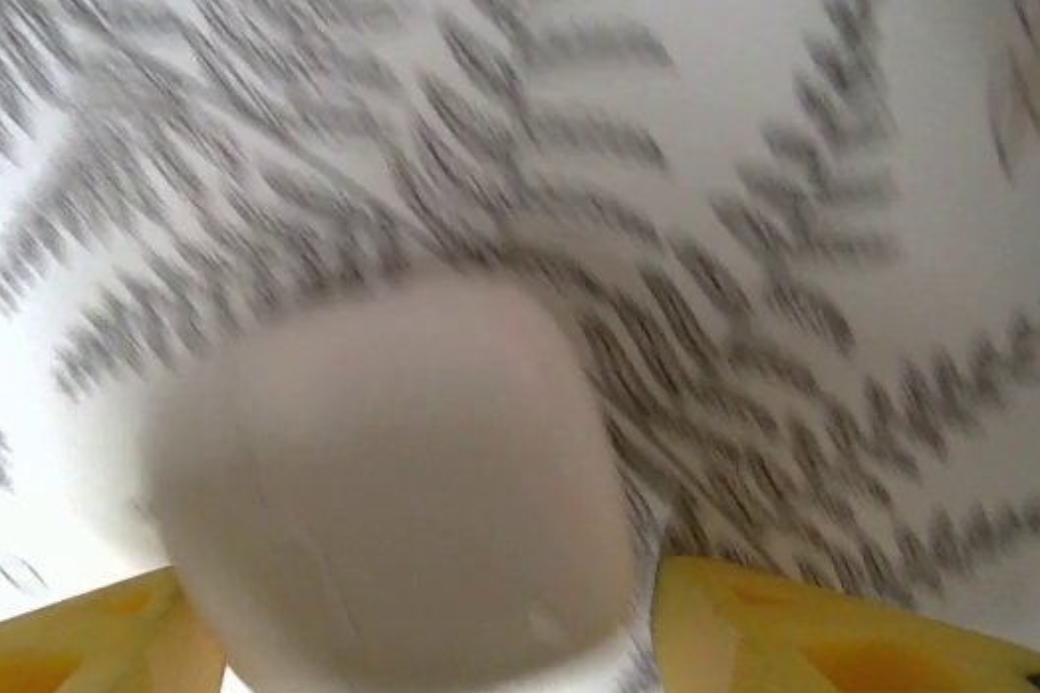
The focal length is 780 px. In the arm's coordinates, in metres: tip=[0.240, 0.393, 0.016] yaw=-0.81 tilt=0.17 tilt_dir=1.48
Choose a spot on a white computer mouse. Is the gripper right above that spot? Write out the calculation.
White computer mouse: at (384, 481)
Spot straight below the gripper: (442, 596)
Offset right in the picture ≈ -0.004 m
Offset up in the picture ≈ 0.022 m
Picture right, in the arm's axes = (cos(yaw), sin(yaw)) = (cos(-0.81), sin(-0.81)) = (0.689, -0.724)
Picture up, in the arm's axes = (-sin(yaw), cos(yaw)) = (0.724, 0.689)
Move = offset right * picture right + offset up * picture up = -0.004 * (0.689, -0.724) + 0.022 * (0.724, 0.689) = (0.013, 0.018) m
Goal = tip + move = (0.240, 0.393) + (0.013, 0.018) = (0.253, 0.411) m
Length of the move = sqrt(0.013^2 + 0.018^2) = 0.022 m
Lined up (within 0.02 m)? 0.022 >= 0.02, so no
